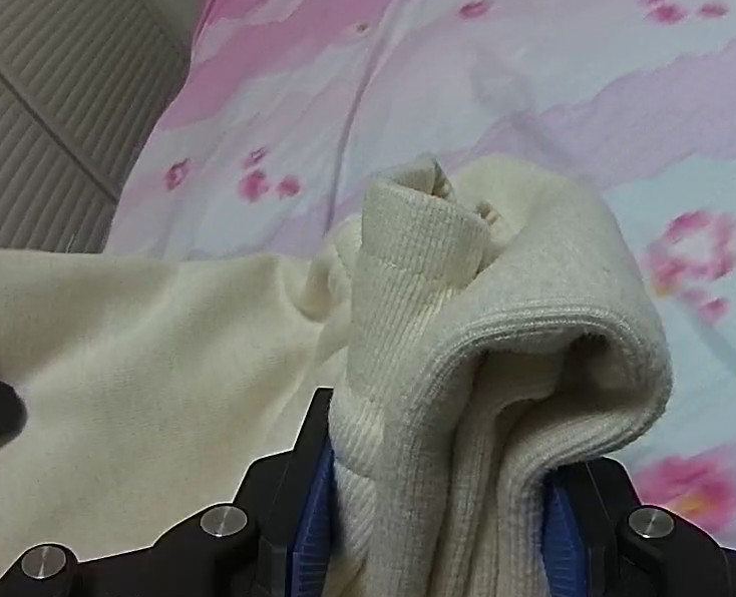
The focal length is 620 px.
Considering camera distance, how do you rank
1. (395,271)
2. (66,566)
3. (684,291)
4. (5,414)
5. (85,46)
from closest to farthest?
(66,566), (395,271), (5,414), (684,291), (85,46)

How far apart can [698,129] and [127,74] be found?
1.862 metres

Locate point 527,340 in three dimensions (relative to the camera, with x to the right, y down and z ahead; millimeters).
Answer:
(21, 6, 81)

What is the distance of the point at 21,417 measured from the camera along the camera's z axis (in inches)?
7.84

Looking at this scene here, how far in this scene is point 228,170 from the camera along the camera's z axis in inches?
31.73

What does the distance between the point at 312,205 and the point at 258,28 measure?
2.042ft

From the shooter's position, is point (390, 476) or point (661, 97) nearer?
point (390, 476)

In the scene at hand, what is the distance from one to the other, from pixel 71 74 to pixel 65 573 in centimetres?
187.6

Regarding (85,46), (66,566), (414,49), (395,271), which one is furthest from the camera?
(85,46)

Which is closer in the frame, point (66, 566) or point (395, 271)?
point (66, 566)

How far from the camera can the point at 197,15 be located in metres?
2.146

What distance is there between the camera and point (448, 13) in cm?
77.4

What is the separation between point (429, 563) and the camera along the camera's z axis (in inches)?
3.82

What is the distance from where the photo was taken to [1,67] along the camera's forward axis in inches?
52.72

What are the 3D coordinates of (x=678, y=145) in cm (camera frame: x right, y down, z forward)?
(27.6, -13.4, 48.7)

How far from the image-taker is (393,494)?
0.091 meters

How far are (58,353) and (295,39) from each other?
0.939m

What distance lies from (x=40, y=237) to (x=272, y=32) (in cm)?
79.0

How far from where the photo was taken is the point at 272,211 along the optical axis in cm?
73.2

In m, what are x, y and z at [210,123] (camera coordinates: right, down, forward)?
(-0.271, -0.288, 0.986)

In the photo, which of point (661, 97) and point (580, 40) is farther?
point (580, 40)

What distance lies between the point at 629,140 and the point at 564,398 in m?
0.504

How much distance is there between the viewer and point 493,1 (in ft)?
2.428
